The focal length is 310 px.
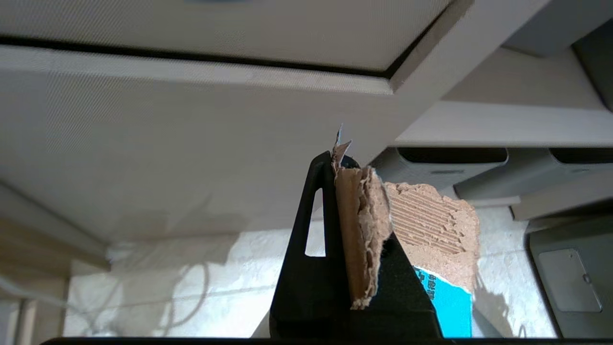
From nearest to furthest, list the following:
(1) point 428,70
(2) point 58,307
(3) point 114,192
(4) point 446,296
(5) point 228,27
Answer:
1. (4) point 446,296
2. (5) point 228,27
3. (1) point 428,70
4. (3) point 114,192
5. (2) point 58,307

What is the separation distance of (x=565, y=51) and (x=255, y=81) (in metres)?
0.68

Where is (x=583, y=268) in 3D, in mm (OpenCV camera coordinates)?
(734, 240, 811)

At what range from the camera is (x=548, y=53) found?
0.54 m

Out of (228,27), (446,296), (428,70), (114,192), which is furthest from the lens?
(114,192)

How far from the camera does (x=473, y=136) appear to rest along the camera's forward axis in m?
0.44

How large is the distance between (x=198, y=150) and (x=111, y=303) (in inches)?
19.86

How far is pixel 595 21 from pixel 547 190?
561 millimetres

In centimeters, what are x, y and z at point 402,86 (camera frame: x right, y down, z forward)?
(7.9, -7.4, 25.2)

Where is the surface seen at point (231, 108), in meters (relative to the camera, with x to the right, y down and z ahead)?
(-0.058, -0.054, 0.244)

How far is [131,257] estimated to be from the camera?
0.65 m

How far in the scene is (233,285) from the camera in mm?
688

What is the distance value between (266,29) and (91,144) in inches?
7.23

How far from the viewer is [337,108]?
0.27m

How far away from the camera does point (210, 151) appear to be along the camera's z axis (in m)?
0.31

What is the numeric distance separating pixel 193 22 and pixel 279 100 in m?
0.08

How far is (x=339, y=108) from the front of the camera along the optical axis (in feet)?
0.88

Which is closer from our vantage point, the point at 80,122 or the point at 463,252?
the point at 463,252

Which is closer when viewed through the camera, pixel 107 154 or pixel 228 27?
pixel 228 27

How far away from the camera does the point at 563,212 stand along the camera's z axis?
2.871ft

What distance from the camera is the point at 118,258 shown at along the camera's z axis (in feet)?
2.11

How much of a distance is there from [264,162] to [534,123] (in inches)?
17.24

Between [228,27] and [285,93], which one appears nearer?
[228,27]
